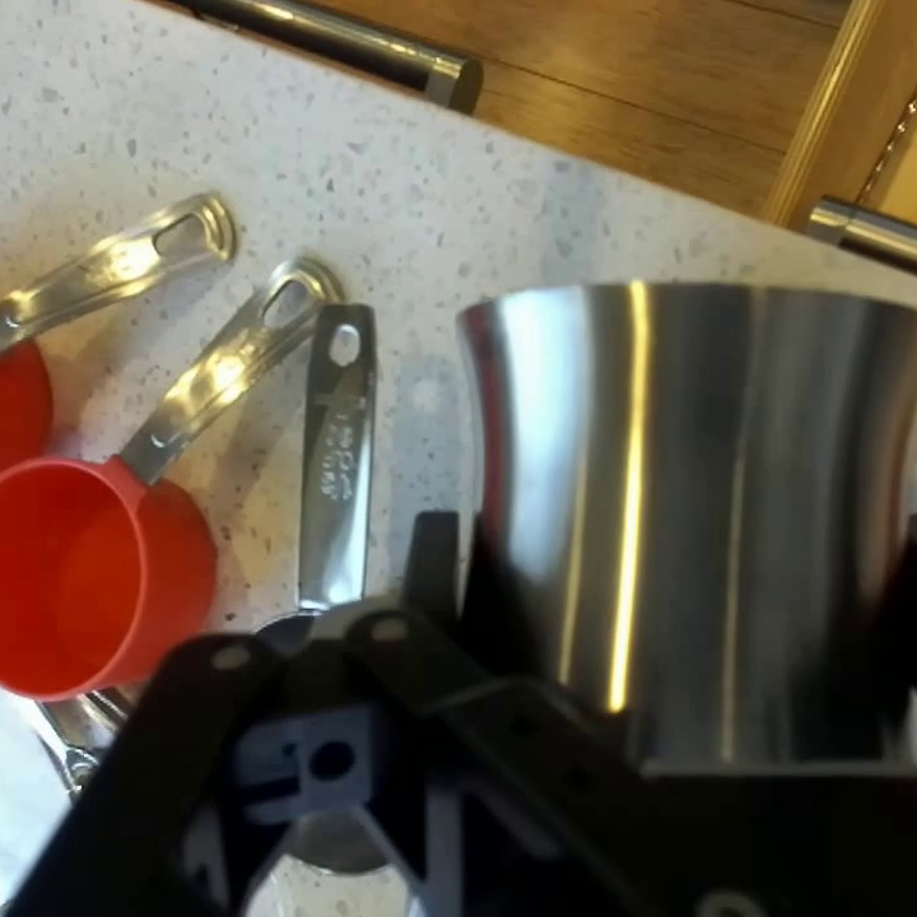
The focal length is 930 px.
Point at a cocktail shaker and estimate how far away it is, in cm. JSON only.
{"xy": [690, 409], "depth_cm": 11.8}
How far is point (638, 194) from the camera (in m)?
0.200
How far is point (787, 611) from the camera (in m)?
0.121
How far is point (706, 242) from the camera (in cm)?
19.4
